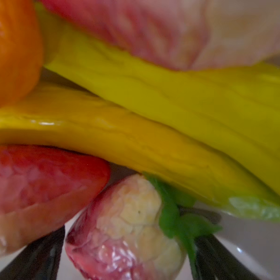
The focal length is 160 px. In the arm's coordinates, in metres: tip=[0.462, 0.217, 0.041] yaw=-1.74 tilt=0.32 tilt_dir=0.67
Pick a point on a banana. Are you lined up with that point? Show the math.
Banana: at (111, 135)
Going straight down, the gripper lands at: (120, 225)
Error right in the image: about 0.001 m
Error up in the image: about 0.056 m
Image right, in the arm's axes = (cos(yaw), sin(yaw)) = (cos(-1.74), sin(-1.74)) = (-0.168, -0.986)
Image up, in the arm's axes = (-sin(yaw), cos(yaw)) = (0.986, -0.168)
Move = error right * image right + error up * image up = 0.001 * (-0.168, -0.986) + 0.056 * (0.986, -0.168) = (0.055, -0.010) m
Goal = tip + move = (0.462, 0.217) + (0.055, -0.010) = (0.517, 0.207) m
Length of the move = sqrt(0.055^2 + (-0.010)^2) = 0.056 m
Lined up (within 0.02 m)? 0.056 >= 0.02, so no
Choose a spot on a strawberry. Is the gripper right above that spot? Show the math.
Strawberry: at (125, 213)
Going straight down, the gripper lands at: (120, 225)
Error right in the image: about 0.007 m
Error up in the image: about 0.024 m
Image right, in the arm's axes = (cos(yaw), sin(yaw)) = (cos(-1.74), sin(-1.74)) = (-0.168, -0.986)
Image up, in the arm's axes = (-sin(yaw), cos(yaw)) = (0.986, -0.168)
Move = error right * image right + error up * image up = 0.007 * (-0.168, -0.986) + 0.024 * (0.986, -0.168) = (0.022, -0.011) m
Goal = tip + move = (0.462, 0.217) + (0.022, -0.011) = (0.484, 0.206) m
Length of the move = sqrt(0.022^2 + (-0.011)^2) = 0.025 m
Lined up (within 0.02 m)? 0.025 >= 0.02, so no
